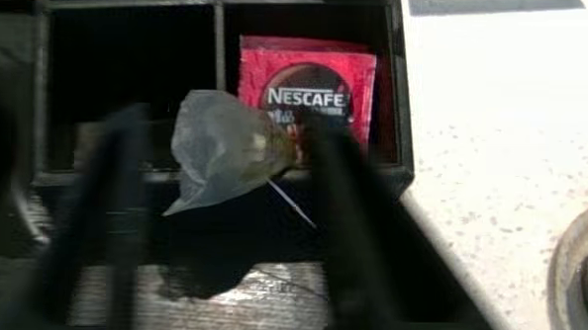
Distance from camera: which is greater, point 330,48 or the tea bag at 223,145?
point 330,48
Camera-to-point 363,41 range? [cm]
32.8 centimetres
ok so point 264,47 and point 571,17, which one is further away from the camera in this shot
point 571,17
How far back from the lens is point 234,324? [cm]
31.3 centimetres
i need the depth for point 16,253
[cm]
30.7 centimetres
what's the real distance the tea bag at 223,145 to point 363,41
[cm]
11.1 centimetres
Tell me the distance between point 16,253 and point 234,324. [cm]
11.4 centimetres
